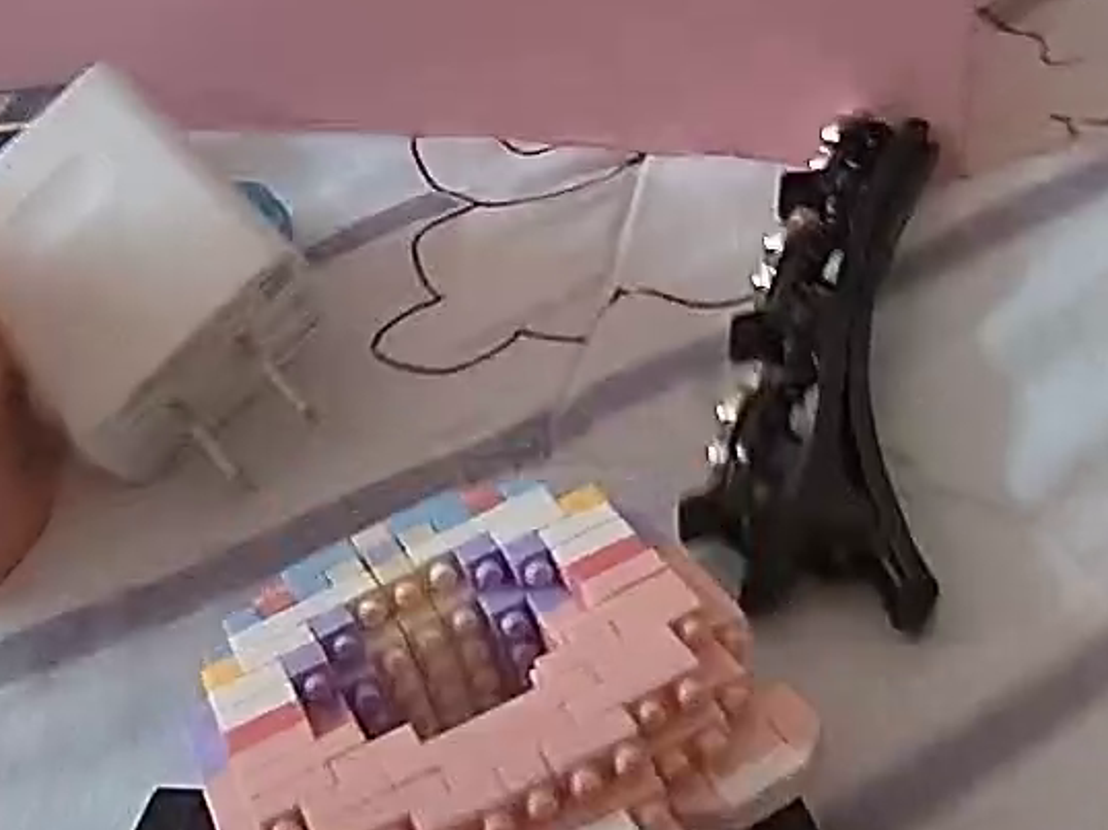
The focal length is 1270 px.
Does the white charger located at (153, 299) have a width larger than 3 inches? (Y/N)
N
Need the farther of the white charger located at (153, 299) and the pink brick model located at (495, 717) from the camera.
the white charger
